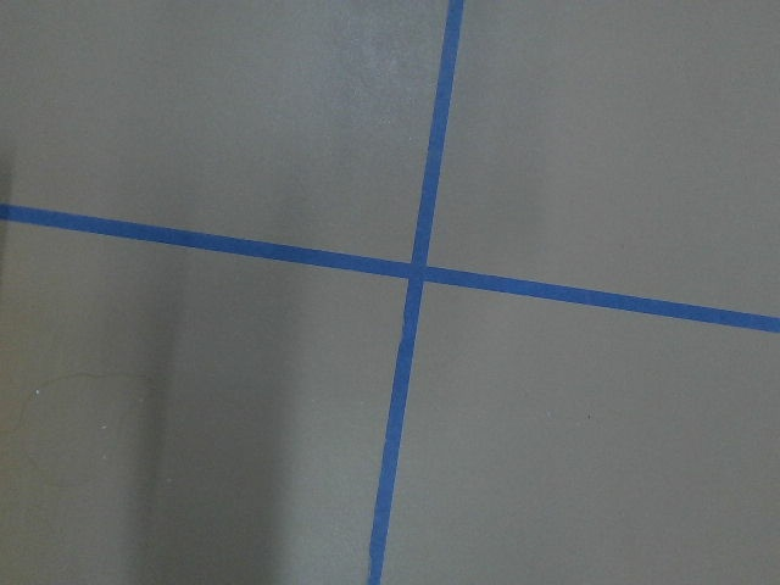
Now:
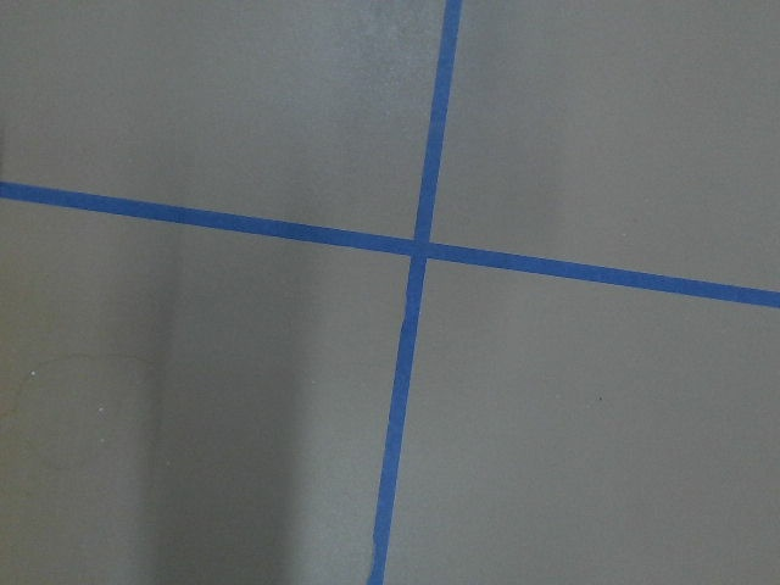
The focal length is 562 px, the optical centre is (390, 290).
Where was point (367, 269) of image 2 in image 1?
[366, 292]
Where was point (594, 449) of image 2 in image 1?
[583, 465]
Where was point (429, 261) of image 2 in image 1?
[426, 284]
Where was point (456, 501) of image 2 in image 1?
[451, 517]
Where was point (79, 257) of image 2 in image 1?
[85, 278]
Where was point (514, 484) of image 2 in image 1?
[507, 500]
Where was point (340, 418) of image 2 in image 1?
[339, 436]
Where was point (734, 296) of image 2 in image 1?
[715, 319]
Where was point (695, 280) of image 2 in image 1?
[678, 304]
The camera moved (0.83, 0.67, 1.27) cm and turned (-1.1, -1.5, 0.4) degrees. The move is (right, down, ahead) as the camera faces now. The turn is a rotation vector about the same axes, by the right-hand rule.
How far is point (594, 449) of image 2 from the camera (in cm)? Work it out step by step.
In image 1: (583, 465)
Lens distortion: small
Without the rotation = (583, 465) rotated by (1.1, 1.5, -0.4) degrees = (600, 453)
Shift in x = 600 - 594 = 6 px, too small to triangulate
Estimated depth ~ 35.8 cm
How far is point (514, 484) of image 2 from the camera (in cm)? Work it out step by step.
In image 1: (507, 500)
Lens distortion: small
Without the rotation = (507, 500) rotated by (1.1, 1.5, -0.4) degrees = (523, 488)
Shift in x = 523 - 514 = 9 px, too small to triangulate
Estimated depth ~ 35.5 cm
